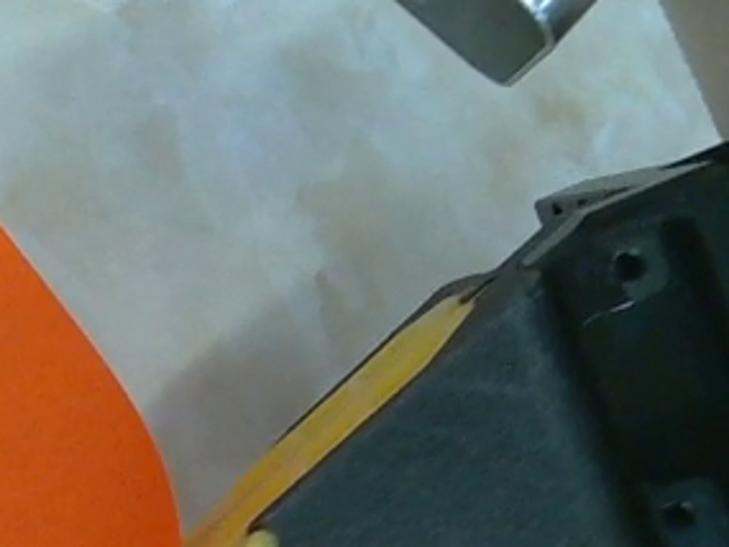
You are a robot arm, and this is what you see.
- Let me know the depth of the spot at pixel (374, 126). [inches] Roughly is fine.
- approximately 9 in
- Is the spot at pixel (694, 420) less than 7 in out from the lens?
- yep
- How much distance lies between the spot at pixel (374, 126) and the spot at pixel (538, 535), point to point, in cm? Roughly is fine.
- approximately 14 cm
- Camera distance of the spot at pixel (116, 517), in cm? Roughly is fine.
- approximately 16 cm
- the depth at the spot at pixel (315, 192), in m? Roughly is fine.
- approximately 0.21 m
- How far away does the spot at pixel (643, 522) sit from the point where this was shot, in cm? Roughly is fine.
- approximately 10 cm
